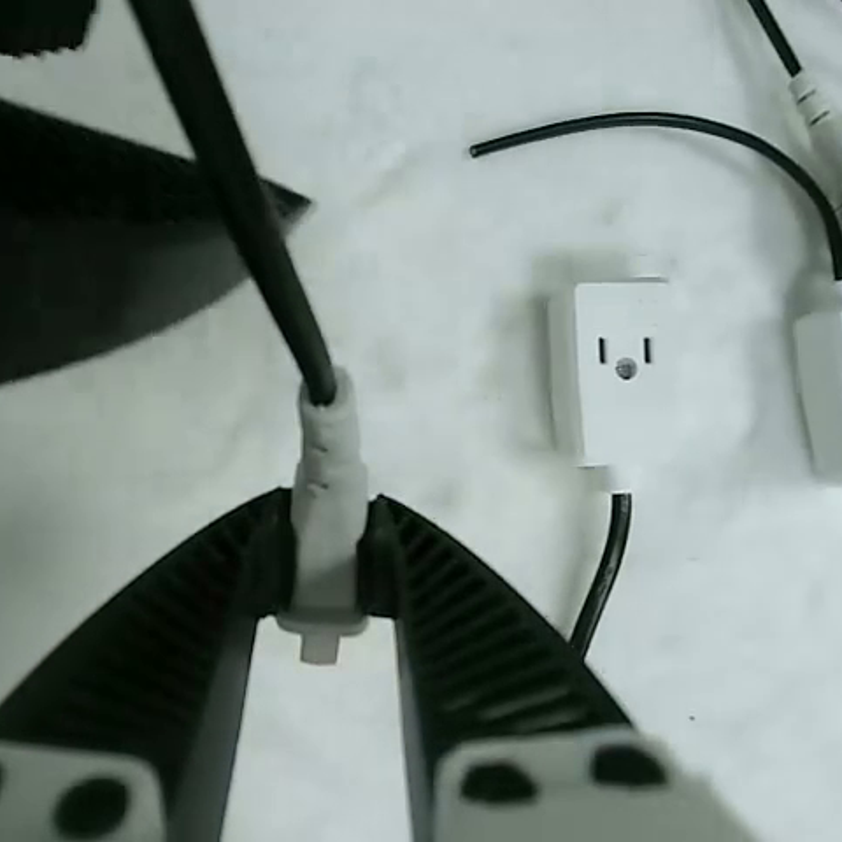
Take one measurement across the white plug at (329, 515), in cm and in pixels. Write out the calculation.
True size ≈ 1.2 cm
Edge pixels: (289, 512), (366, 519)
Size in pixels = √((366 − 289)² + (519 − 512)²) = 77 px
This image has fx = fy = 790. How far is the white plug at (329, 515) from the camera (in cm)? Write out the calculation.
Depth = focal length × true size / size in pixels = 790 × 1.2 / 77 = 12.3 cm
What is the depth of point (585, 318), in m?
0.21
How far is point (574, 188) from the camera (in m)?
0.23
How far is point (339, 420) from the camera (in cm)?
11.7
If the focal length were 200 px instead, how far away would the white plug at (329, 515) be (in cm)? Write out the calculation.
Depth = focal length × true size / size in pixels = 200 × 1.2 / 77 = 3.1 cm
